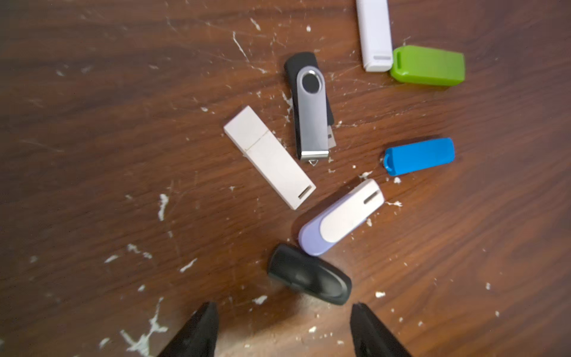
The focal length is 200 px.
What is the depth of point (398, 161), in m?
0.14
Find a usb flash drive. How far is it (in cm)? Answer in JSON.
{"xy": [326, 229], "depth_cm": 12.0}
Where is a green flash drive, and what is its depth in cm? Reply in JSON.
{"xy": [423, 65], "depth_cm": 14.2}
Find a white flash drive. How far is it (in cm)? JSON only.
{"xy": [246, 129], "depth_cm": 11.0}
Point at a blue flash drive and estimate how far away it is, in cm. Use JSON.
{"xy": [411, 158], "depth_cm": 13.9}
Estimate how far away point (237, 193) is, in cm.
11.5
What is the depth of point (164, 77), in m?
0.11
